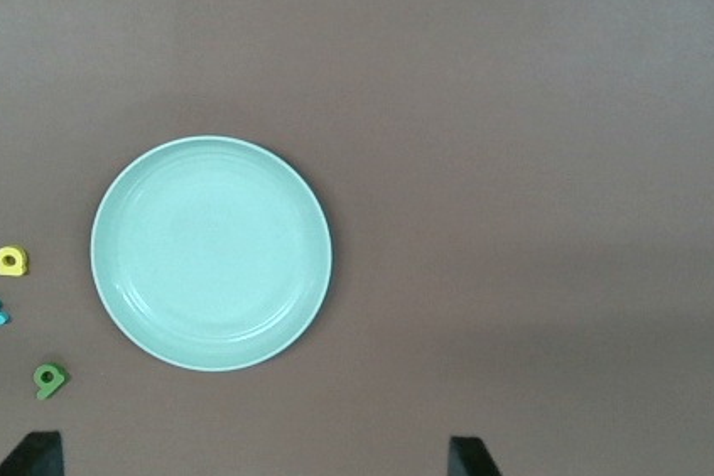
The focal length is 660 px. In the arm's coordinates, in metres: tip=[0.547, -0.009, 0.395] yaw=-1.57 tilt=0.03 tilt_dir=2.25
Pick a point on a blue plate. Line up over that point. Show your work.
Blue plate: at (211, 235)
Going straight down, the gripper lands at: (296, 224)
Error right in the image ≈ -0.072 m
Error up in the image ≈ -0.010 m
Image right, in the arm's axes = (cos(yaw), sin(yaw)) = (cos(-1.57), sin(-1.57)) = (0.001, -1.000)
Image up, in the arm's axes = (-sin(yaw), cos(yaw)) = (1.000, 0.001)
Move = error right × image right + error up × image up = -0.072 × (0.001, -1.000) + (-0.010) × (1.000, 0.001) = (-0.010, 0.072) m
New position = tip + move = (0.547, -0.009) + (-0.010, 0.072) = (0.537, 0.063) m
Length of the move = √((-0.010)² + 0.072²) = 0.073 m
Lined up before the move (within 0.02 m)? 0.073 ≥ 0.02, so no
